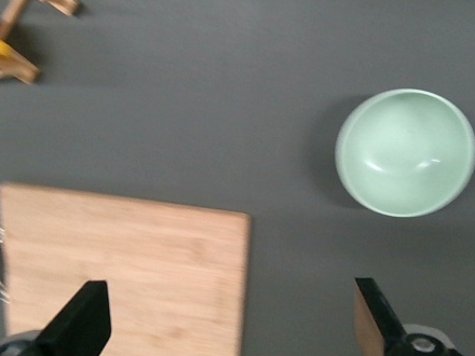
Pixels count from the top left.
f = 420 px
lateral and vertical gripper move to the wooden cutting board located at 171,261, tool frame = 4.1 in left; 4.5 in down
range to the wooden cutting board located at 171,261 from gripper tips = 15.5 in
